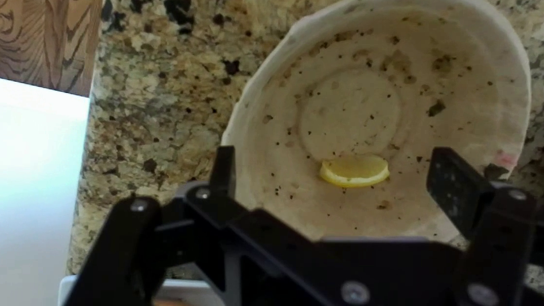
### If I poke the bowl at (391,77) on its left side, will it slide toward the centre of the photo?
no

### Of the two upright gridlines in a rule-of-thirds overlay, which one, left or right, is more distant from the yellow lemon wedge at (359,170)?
left

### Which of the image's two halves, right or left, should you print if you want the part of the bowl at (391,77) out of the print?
left

